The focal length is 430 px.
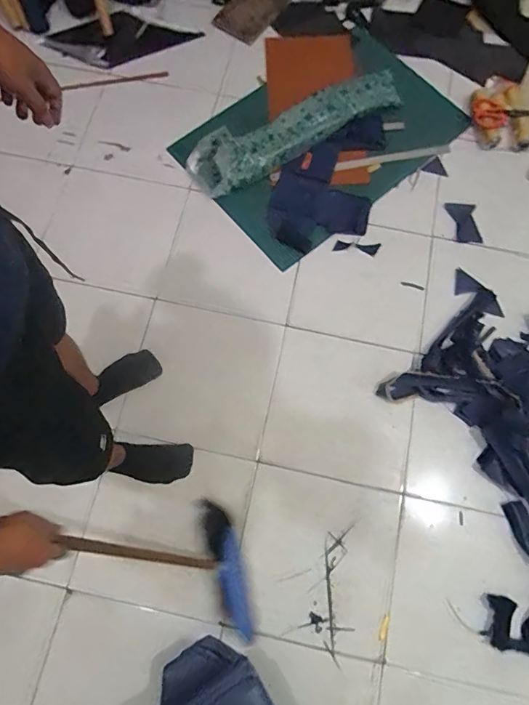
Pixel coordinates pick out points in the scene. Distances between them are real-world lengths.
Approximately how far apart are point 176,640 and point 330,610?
37.8 centimetres

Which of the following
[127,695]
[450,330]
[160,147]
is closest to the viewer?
[127,695]

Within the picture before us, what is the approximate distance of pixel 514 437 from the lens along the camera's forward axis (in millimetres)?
1151

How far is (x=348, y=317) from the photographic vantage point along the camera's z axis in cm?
127.6

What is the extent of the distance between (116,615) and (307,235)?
3.814 ft

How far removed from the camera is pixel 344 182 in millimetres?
1430

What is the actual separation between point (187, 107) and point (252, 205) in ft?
1.551

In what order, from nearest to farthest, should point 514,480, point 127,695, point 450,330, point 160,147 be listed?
point 127,695
point 514,480
point 450,330
point 160,147

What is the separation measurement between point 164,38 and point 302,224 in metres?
0.881

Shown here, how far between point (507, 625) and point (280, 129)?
150.7 cm

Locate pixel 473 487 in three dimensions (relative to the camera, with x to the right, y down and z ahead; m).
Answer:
(0.559, 0.360, 1.160)

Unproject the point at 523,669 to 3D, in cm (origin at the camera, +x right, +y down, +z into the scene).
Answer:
(61.8, 75.7, 103.6)

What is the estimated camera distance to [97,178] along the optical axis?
1410 mm

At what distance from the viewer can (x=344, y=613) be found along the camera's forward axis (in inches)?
42.51

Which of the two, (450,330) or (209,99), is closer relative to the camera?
(450,330)

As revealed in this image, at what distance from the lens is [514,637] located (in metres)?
1.054

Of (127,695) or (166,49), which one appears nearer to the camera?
(127,695)

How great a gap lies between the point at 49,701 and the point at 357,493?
0.903 m

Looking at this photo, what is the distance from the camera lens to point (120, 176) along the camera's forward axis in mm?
1416

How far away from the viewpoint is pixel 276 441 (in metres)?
1.205

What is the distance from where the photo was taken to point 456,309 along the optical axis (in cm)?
129.9

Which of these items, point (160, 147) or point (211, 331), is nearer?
point (211, 331)

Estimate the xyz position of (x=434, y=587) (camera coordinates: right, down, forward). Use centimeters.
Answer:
(42.6, 59.0, 109.0)
